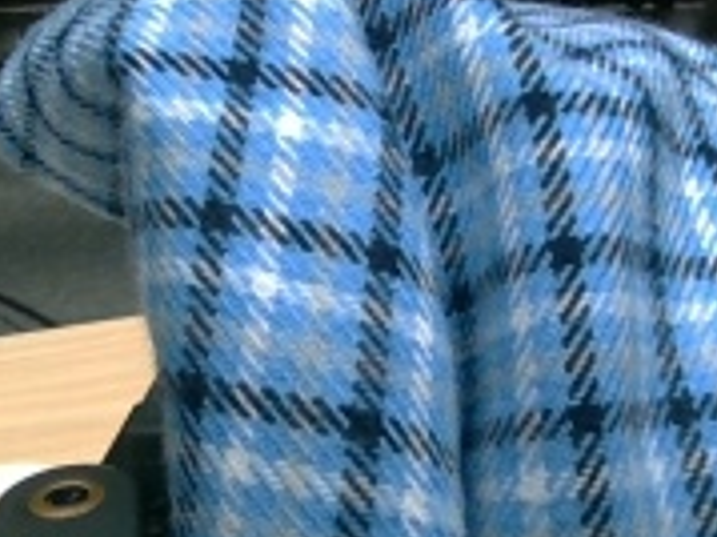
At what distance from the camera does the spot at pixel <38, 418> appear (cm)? 37.2 centimeters
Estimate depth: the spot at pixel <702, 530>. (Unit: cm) 5.9 centimeters
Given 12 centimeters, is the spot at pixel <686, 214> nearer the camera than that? Yep
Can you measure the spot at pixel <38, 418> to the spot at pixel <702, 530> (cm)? 35.5 centimeters
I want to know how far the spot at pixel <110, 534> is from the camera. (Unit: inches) 2.7 inches
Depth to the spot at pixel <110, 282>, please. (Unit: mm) 1520 millimeters
